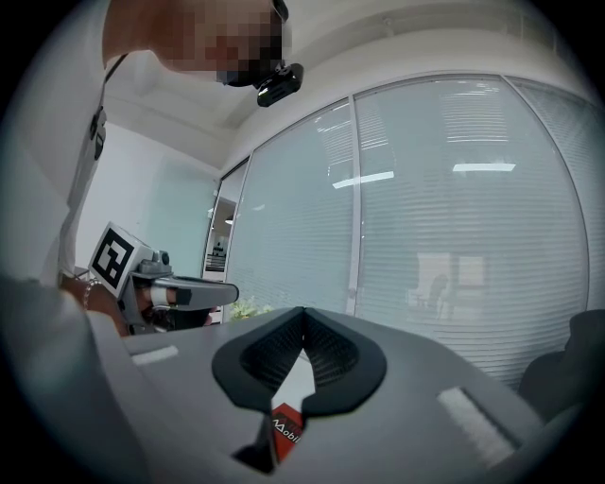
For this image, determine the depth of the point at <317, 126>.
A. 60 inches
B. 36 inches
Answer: B
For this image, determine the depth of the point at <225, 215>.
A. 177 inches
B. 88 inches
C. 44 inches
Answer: B
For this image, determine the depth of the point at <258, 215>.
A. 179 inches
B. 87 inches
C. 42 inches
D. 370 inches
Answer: C
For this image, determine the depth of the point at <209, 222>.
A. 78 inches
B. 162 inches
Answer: A
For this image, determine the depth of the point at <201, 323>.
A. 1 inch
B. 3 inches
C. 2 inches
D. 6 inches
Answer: D
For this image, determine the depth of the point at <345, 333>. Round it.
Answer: 3 inches
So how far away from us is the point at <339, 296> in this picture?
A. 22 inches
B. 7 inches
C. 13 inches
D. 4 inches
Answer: A
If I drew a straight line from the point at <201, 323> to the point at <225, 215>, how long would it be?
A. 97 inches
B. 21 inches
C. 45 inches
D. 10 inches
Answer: A
